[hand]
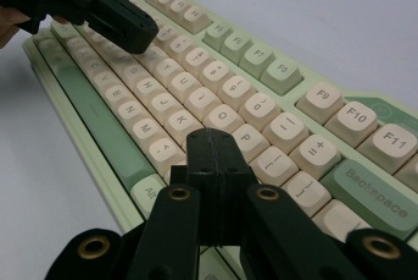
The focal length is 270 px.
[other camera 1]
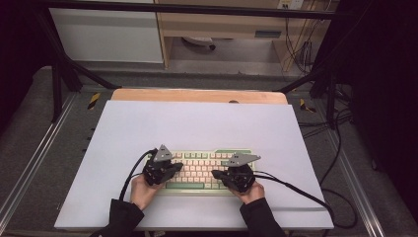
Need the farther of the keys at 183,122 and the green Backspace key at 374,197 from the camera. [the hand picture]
keys
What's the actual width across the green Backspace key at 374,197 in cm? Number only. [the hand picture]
1.7
